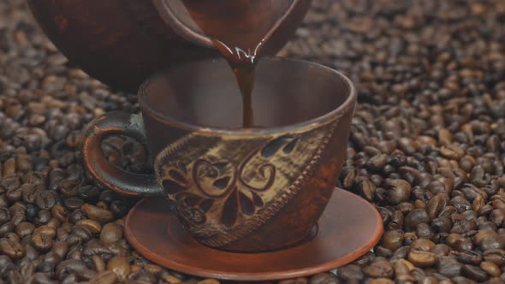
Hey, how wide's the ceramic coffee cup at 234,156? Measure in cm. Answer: 8.8
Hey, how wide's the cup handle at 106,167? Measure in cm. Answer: 2.4
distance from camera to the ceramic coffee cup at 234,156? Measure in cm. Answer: 38.7
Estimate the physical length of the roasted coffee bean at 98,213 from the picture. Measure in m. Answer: 0.013
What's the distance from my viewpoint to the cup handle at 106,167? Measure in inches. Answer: 17.2
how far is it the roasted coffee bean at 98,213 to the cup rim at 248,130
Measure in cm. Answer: 9.3
